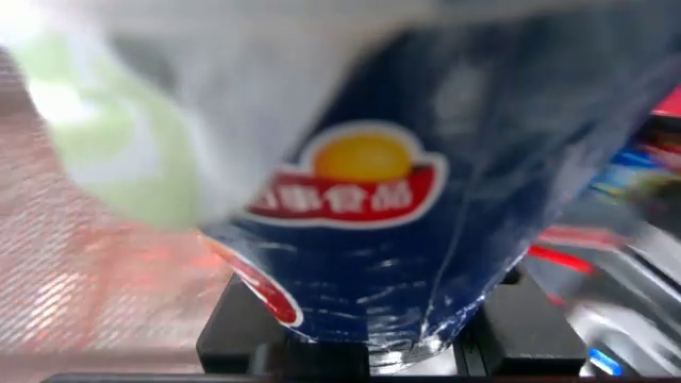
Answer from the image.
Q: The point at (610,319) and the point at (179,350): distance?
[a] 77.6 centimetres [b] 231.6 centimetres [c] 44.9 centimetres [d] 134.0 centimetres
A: c
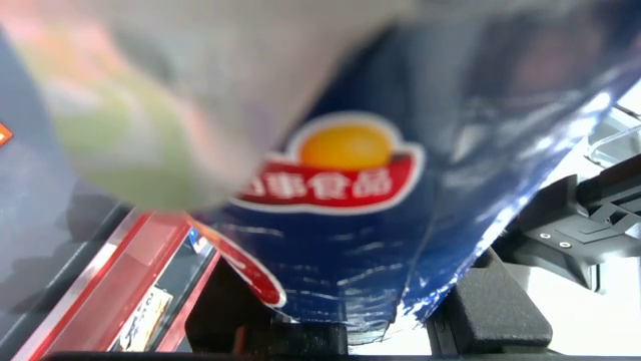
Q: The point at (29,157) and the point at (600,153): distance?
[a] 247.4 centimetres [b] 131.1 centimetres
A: b
